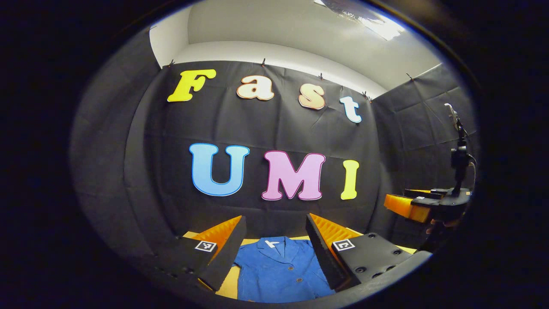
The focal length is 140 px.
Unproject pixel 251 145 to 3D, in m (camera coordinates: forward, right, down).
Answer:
(0.717, -0.121, -0.080)

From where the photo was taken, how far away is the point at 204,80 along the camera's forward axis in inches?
26.54

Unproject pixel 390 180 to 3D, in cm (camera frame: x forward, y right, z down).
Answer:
(78.4, 93.2, 19.5)

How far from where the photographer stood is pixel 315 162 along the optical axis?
75.3 cm

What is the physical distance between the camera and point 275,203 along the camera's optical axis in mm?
731

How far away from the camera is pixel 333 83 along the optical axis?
0.887 meters

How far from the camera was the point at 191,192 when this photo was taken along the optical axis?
2.162ft

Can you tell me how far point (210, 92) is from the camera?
2.243ft

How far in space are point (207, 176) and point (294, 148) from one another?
0.508 m

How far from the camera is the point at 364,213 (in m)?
0.831

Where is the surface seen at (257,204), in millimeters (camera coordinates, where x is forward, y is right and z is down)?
(718, -93, 293)

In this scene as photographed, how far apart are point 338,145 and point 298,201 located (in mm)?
472

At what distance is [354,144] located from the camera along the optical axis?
2.742 ft

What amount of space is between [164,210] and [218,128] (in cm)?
71.0

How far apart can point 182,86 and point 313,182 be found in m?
1.111

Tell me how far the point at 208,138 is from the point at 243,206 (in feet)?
1.533

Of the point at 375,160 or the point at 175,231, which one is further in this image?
the point at 375,160

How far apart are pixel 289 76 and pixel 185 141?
0.835 m

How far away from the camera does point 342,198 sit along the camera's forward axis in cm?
79.5
